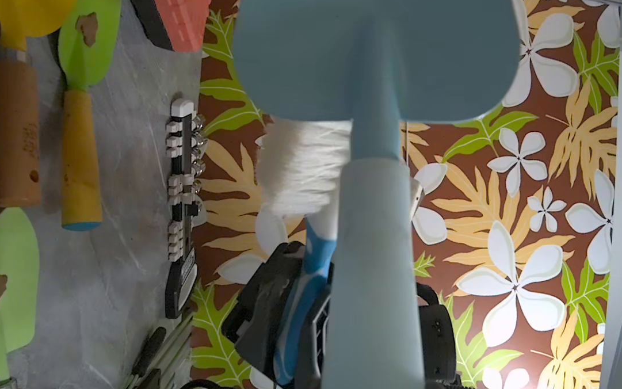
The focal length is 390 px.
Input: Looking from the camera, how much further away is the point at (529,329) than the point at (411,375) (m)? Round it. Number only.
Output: 0.75
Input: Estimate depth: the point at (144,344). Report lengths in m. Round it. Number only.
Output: 0.57
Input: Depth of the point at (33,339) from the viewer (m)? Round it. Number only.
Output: 0.33
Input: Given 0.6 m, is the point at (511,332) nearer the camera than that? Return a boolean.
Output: false
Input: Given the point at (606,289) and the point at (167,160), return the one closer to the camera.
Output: point at (167,160)
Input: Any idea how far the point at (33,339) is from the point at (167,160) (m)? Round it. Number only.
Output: 0.30
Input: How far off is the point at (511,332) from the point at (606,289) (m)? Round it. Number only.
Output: 0.26
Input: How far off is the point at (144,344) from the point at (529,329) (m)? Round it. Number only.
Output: 0.77
